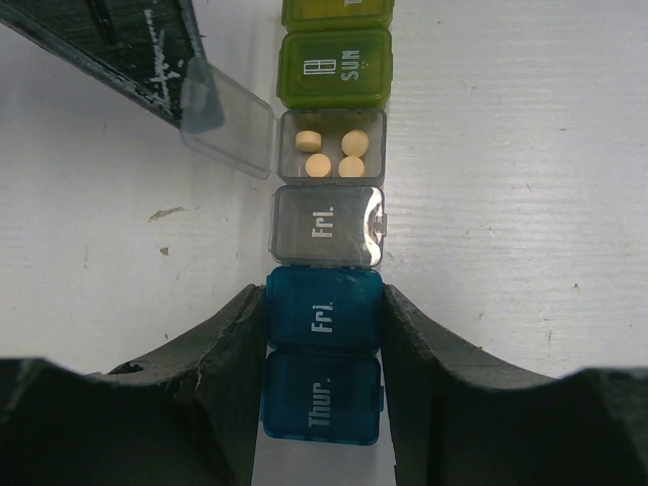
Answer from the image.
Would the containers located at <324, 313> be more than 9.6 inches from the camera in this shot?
No.
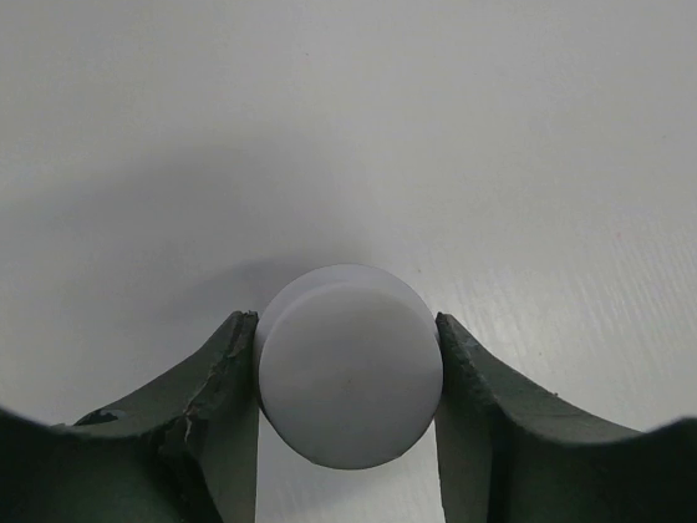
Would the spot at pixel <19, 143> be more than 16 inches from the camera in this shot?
No.
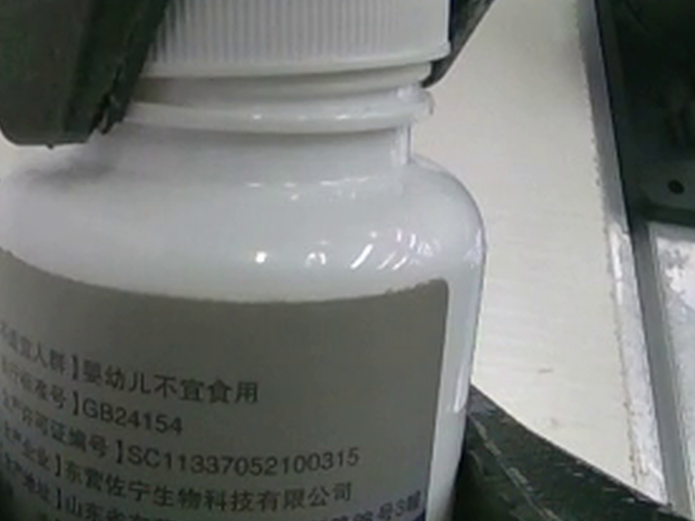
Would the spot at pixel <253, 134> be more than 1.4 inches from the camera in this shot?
Yes.
